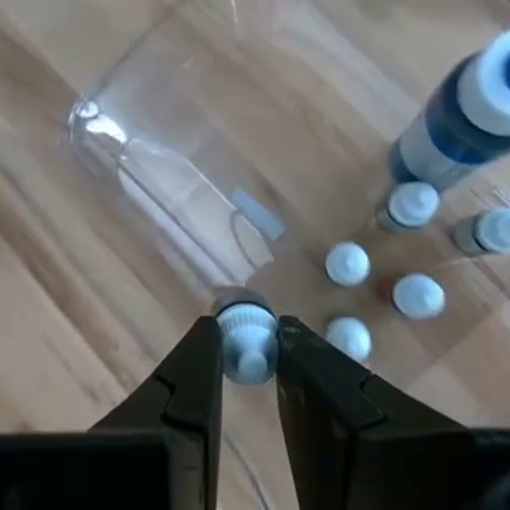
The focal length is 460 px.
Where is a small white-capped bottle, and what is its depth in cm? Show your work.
Pixel: (500, 231)
Edges: (493, 210), (497, 252)
Apparent size = √((497 − 493)² + (252 − 210)²) = 42 px
Physical size ≈ 1.7 cm
Distance from the camera = focal length × physical size ÷ apparent size = 460 × 1.7 ÷ 42 = 18.6 cm
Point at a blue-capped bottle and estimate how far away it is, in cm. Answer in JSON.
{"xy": [509, 87], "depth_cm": 13.0}
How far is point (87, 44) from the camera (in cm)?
26.0
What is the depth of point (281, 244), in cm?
23.7
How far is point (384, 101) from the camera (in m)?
0.231
